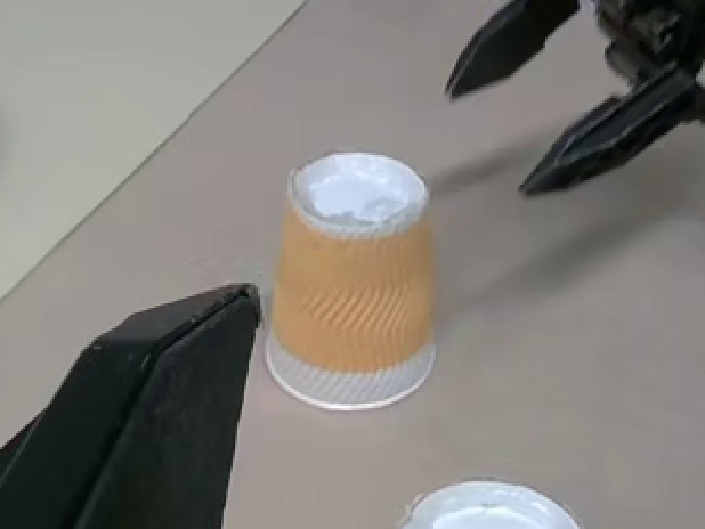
the surface at <55, 404> distance from lens (m)	0.08
distance from camera to the surface at <343, 354> (m)	0.35
the surface at <377, 491> depth estimate (m)	0.33
measured depth of the surface at <281, 436> (m)	0.35
nearer item, the surface at <108, 263> vs the surface at <315, 443>	surface at <315, 443>
distance camera to the surface at <498, 320> (m)	0.40
